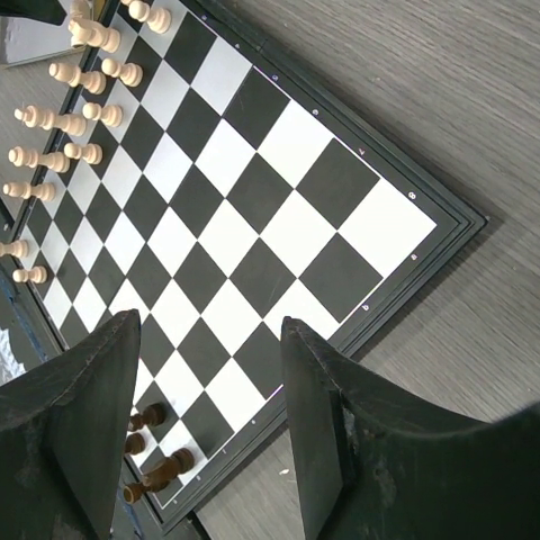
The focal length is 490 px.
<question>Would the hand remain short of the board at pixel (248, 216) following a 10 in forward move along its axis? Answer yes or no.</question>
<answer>No.</answer>
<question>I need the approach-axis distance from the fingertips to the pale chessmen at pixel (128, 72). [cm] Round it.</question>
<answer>25 cm.</answer>
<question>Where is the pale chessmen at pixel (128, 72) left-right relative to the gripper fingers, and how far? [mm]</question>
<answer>60 mm left.</answer>
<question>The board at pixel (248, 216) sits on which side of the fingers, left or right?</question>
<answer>Right.</answer>
